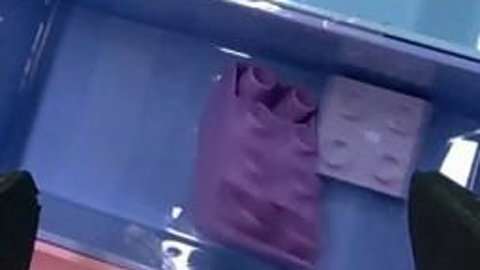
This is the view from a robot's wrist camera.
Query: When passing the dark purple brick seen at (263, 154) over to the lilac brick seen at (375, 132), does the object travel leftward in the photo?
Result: No.
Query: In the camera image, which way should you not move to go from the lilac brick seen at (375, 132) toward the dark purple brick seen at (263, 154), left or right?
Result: Right.
